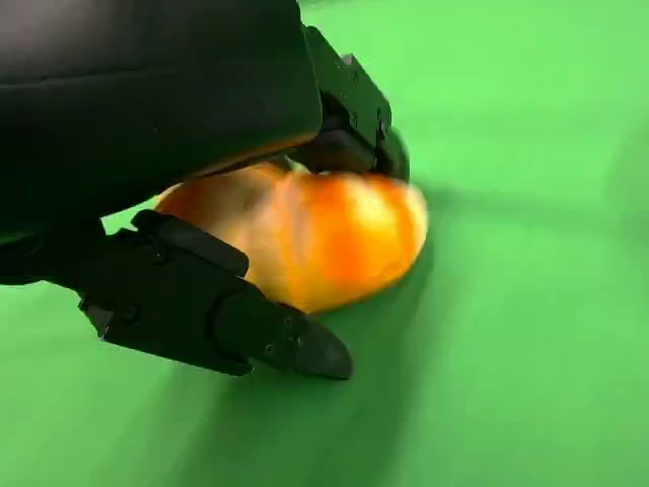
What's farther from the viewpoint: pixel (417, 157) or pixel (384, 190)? Pixel (417, 157).
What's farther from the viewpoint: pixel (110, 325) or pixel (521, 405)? Pixel (521, 405).
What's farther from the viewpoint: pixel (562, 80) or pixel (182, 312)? Pixel (562, 80).
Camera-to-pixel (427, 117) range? 8.2 inches.
